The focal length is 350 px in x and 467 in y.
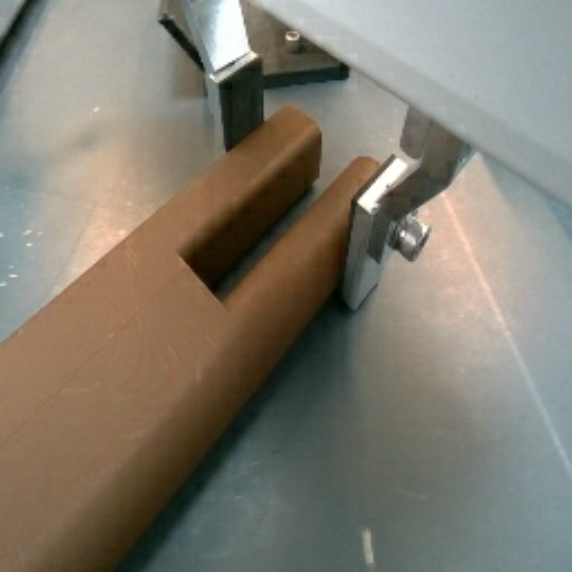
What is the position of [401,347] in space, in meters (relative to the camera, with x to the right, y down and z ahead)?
(0.044, 0.017, 0.127)

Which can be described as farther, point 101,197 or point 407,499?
point 101,197

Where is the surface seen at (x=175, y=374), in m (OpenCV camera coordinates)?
(-0.031, 0.020, 0.104)

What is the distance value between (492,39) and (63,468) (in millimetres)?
117

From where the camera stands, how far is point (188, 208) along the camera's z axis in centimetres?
13.8

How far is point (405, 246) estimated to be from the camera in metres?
0.117

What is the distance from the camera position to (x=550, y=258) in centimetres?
14.4

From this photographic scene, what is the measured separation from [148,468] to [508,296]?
0.447ft

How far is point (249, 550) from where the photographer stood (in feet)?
0.324

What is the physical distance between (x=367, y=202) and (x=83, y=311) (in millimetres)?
95

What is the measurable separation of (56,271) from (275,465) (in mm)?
113

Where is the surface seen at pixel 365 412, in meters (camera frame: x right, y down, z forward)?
(0.029, 0.032, 0.116)

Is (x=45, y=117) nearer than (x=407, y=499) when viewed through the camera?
No

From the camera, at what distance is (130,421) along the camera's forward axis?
0.096 m

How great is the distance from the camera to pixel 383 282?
0.141 m

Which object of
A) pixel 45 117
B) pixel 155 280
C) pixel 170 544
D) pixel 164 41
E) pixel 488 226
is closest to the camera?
pixel 170 544

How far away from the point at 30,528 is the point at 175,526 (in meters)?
0.036

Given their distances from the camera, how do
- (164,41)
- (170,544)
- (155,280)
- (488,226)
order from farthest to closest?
(164,41)
(488,226)
(155,280)
(170,544)

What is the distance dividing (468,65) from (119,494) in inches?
4.19

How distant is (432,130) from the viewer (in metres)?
0.094

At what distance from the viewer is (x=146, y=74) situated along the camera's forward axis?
22.4 centimetres

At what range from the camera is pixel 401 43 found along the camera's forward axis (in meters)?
0.067
